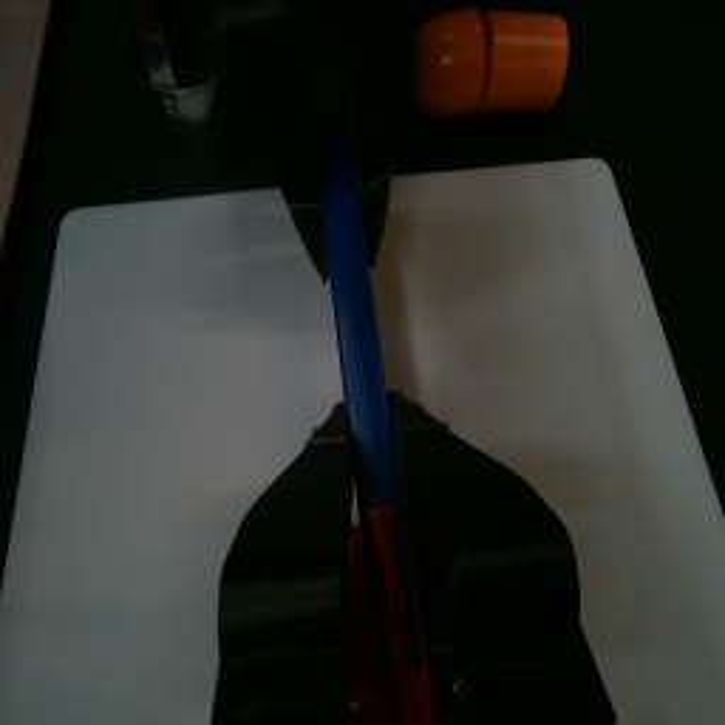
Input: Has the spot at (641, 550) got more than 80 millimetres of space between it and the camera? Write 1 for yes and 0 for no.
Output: 1
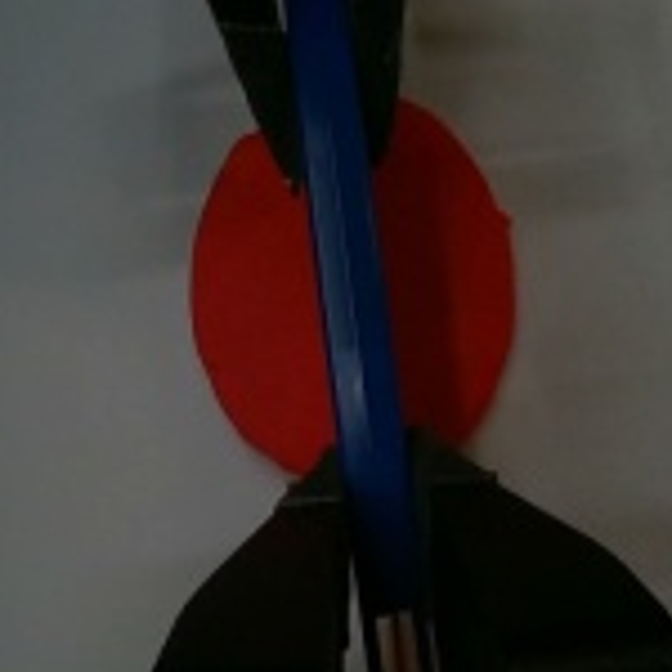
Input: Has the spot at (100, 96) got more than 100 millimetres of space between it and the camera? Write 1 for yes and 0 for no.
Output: 1
